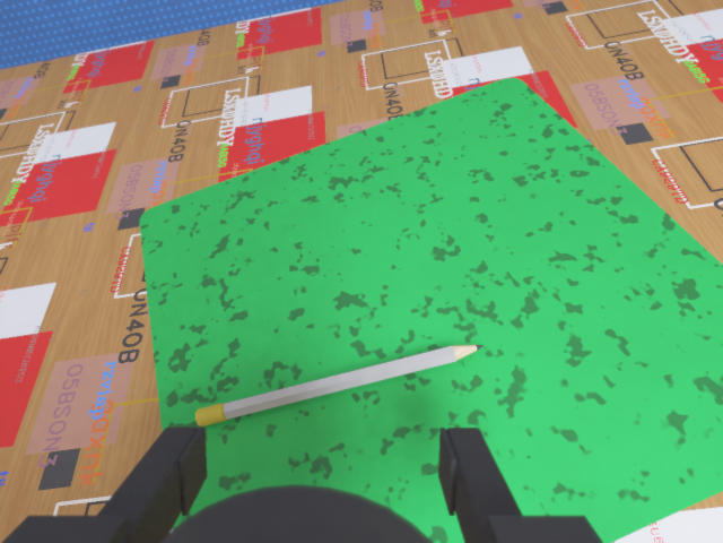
what depth is the surface at (337, 345) at
(in millimeters) 245 mm
Who's farther from the camera here, the surface at (260, 115) or the pencil @ (332, 384)? the surface at (260, 115)
camera to the surface at (593, 397) distance pls
(in millimeters) 211 mm
Camera-to-surface at (103, 227) range? (in millimeters) 326 mm
I wonder if the surface at (462, 303) is further away from the camera than the surface at (14, 140). Write 1 for yes and 0 for no. 0
How far from the camera would you say the surface at (591, 344) is? (in millimeters) 225 mm
How much distance lies between the surface at (14, 140) and the pencil @ (332, 384), point to point? (in millimeters) 355 mm
Distance, the surface at (591, 344) to the surface at (260, 115)? (in millimeters) 271 mm
